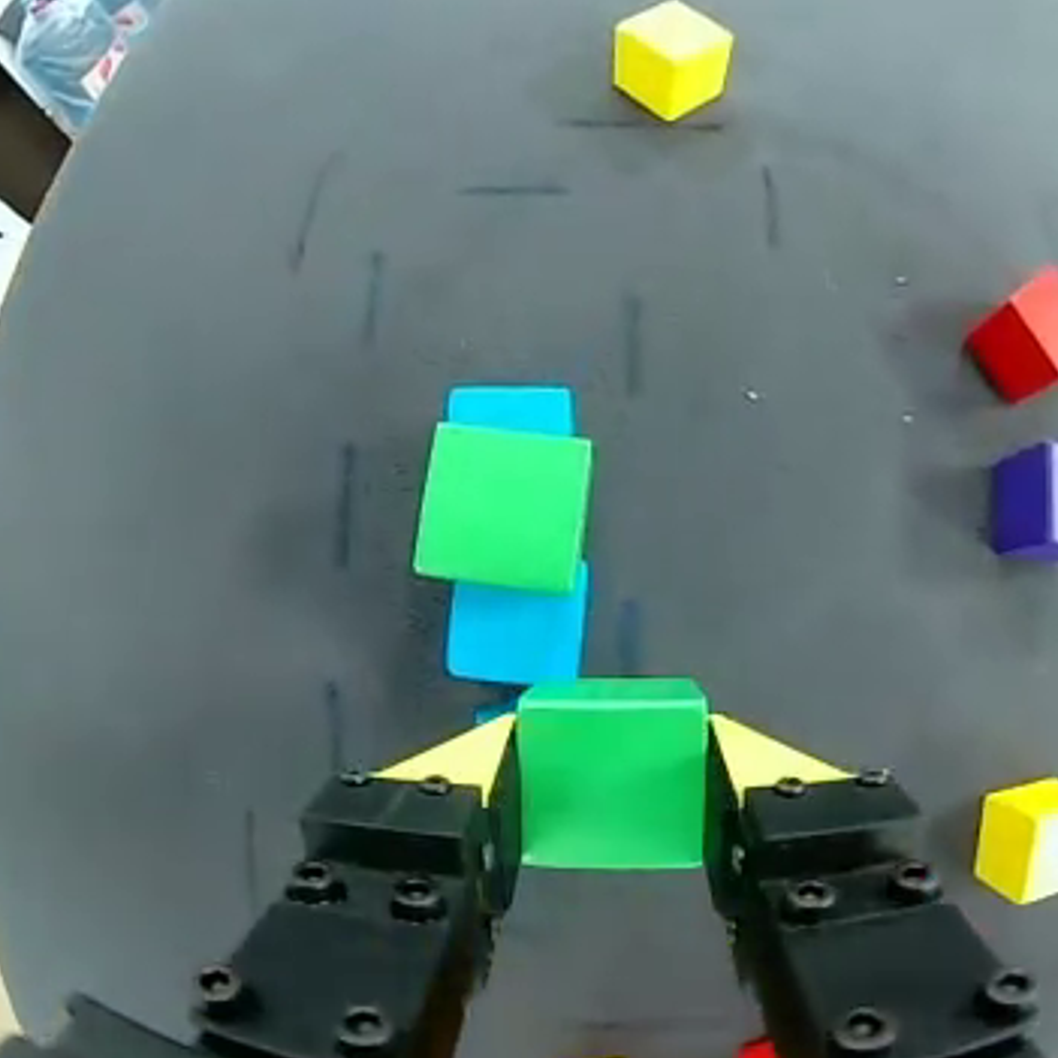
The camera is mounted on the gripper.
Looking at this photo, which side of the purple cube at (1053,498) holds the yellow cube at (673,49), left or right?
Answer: Left.
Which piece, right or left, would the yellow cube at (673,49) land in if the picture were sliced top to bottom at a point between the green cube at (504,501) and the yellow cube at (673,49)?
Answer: Right.
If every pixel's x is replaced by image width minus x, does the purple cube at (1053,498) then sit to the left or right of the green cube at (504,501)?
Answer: Left.
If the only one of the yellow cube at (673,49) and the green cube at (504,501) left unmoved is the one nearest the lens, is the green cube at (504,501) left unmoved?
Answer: Yes.
